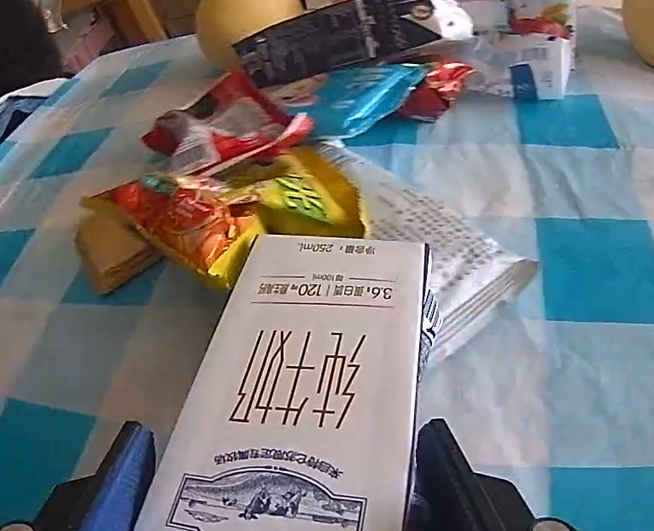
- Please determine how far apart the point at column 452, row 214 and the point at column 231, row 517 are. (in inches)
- 6.2 inches
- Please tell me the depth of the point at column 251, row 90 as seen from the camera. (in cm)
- 25.8 centimetres
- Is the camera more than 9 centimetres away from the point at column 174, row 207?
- yes
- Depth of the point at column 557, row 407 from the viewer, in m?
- 0.160 metres
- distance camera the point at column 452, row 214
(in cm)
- 21.2 centimetres
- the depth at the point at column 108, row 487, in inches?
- 3.2 inches
